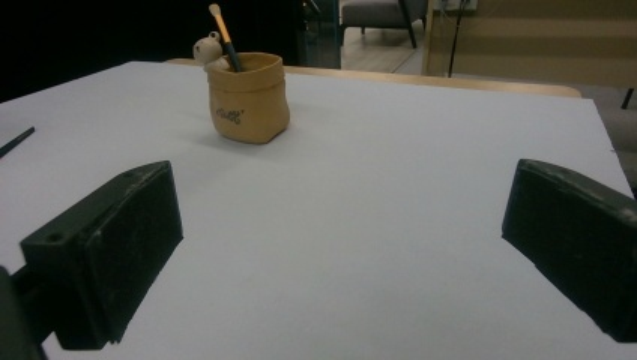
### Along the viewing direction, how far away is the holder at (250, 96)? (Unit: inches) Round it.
Maybe 12 in.

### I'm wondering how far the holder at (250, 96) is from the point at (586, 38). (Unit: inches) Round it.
Best guess: 59 in.

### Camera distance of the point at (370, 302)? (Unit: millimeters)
Estimated at 181 mm.

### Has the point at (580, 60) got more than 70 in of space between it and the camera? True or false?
false

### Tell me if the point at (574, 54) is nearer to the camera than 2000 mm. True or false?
true

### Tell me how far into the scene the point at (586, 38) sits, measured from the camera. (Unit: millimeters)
1239 mm from the camera.

